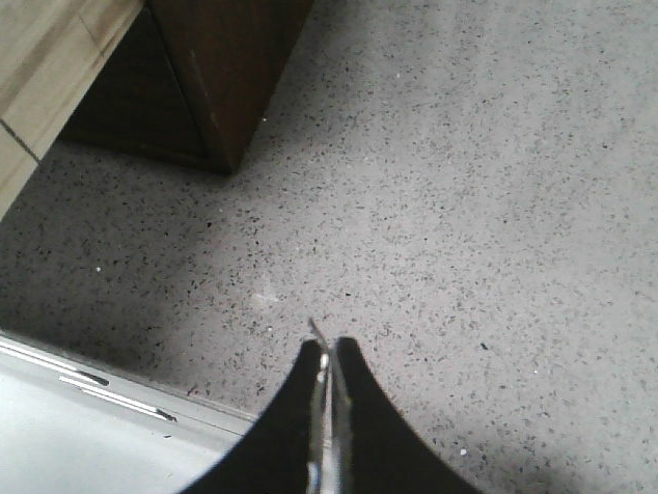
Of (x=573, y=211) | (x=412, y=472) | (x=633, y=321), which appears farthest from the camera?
(x=573, y=211)

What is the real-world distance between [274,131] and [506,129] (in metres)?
0.146

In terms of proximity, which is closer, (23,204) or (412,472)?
(412,472)

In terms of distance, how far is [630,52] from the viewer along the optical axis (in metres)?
0.341

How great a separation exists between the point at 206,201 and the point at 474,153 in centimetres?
16.5

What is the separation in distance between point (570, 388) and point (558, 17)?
0.264 metres

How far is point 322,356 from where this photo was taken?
0.107 meters

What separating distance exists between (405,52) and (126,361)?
264 mm

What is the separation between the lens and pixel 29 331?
0.268 metres

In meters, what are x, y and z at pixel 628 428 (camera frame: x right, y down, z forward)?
(0.136, 0.082, 0.234)

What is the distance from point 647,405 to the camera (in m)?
0.238

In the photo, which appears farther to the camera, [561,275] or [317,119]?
[317,119]

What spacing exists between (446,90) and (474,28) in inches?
2.52

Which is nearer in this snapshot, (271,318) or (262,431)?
(262,431)

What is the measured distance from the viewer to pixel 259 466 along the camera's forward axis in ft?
0.233

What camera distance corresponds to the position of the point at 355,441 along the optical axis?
76mm

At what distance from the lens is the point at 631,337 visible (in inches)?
9.93

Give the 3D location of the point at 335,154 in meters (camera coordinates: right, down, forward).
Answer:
(0.004, -0.058, 0.313)

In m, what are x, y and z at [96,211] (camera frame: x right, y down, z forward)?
(-0.136, -0.021, 0.300)

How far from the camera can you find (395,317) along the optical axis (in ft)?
0.862

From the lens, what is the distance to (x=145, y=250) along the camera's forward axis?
0.286 m

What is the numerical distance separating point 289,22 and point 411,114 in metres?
0.103

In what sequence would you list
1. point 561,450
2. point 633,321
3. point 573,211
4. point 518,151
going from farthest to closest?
point 518,151 > point 573,211 > point 633,321 > point 561,450
